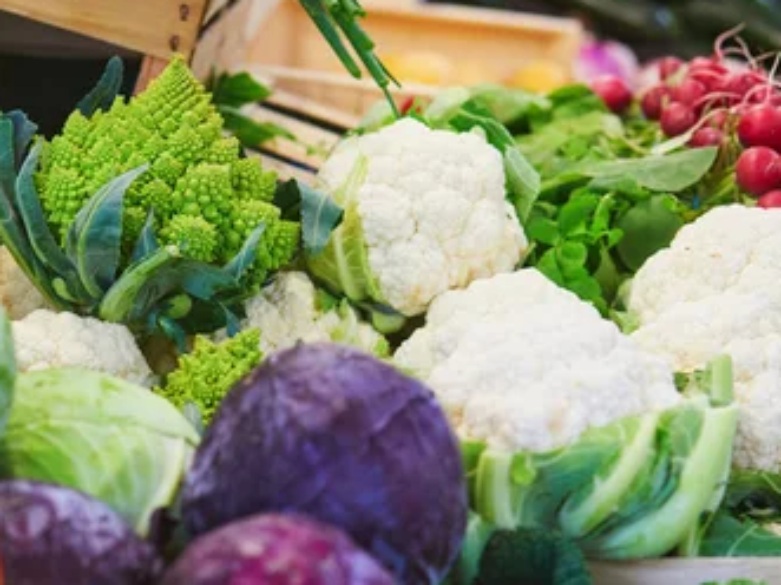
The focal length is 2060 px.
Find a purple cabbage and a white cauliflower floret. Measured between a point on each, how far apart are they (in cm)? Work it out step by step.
Purple cabbage: at (338, 461), depth ≈ 105.8 cm
White cauliflower floret: at (532, 364), depth ≈ 124.8 cm
Offset across the image ≈ 14.5 cm
Depth offset = 124.8 − 105.8 = 19.0 cm
Distance = √(offset across the image² + depth offset²) = √(14.5² + 19.0²) = 23.9 cm
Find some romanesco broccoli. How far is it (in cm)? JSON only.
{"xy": [173, 178], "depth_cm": 138.7}
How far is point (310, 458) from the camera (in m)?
1.06
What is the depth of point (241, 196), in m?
1.42
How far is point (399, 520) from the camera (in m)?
1.06
